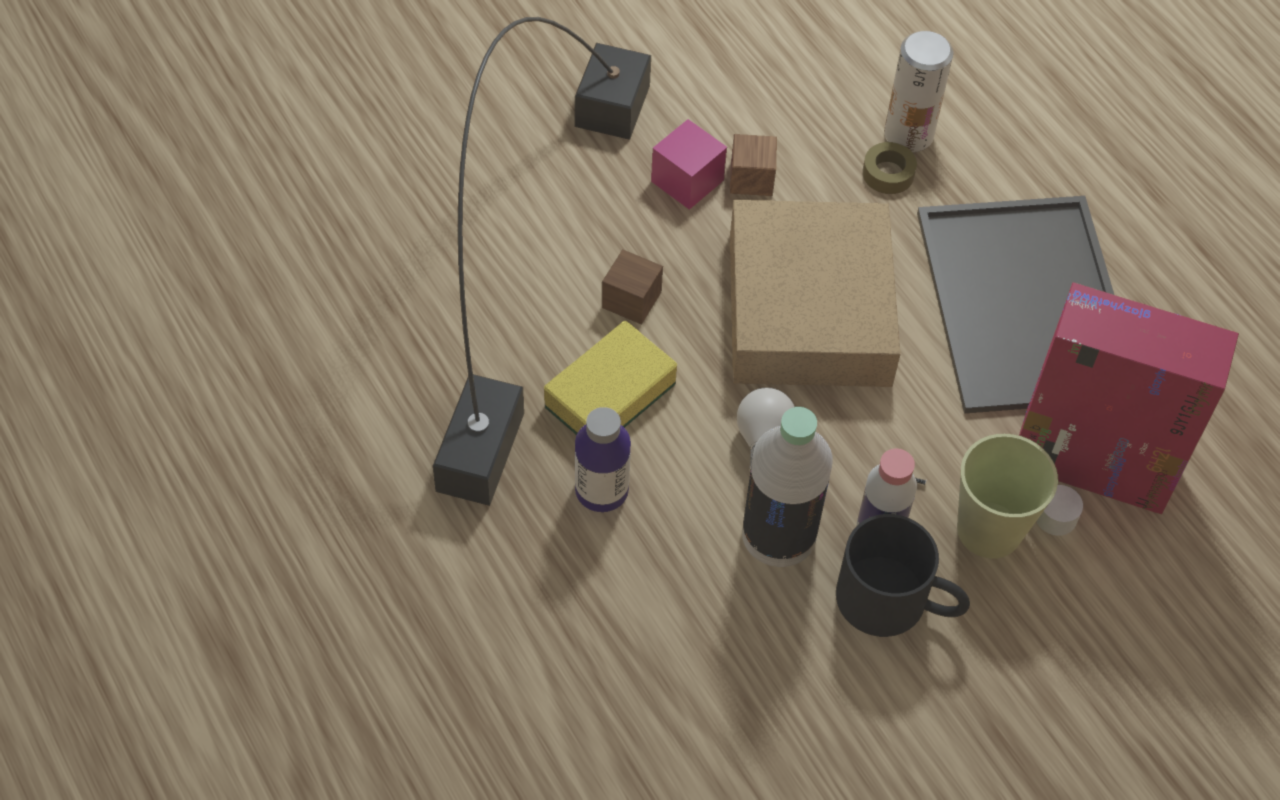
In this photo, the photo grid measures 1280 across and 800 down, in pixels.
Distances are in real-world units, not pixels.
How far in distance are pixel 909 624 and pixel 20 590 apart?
2.611 ft

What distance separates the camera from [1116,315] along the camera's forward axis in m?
1.696

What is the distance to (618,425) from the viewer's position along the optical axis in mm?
1735

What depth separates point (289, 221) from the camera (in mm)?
1996

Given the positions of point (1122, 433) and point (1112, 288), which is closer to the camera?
point (1122, 433)

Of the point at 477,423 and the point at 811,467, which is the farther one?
the point at 477,423

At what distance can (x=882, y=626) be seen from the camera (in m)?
1.743

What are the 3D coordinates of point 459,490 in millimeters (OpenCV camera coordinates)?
(-166, 83, 1812)

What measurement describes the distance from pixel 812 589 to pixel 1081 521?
0.870 ft

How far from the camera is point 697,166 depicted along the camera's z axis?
1.981m

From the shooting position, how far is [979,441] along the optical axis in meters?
1.758

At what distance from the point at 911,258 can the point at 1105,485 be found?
12.50 inches

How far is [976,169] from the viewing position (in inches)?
81.04

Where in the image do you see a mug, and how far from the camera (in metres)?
[892,568], 1.794 metres

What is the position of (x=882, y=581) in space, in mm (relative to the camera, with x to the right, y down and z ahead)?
(220, 165, 1786)

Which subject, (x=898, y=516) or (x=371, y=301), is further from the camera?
(x=371, y=301)

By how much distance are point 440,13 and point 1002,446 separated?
815 mm

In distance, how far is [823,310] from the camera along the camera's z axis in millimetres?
1884
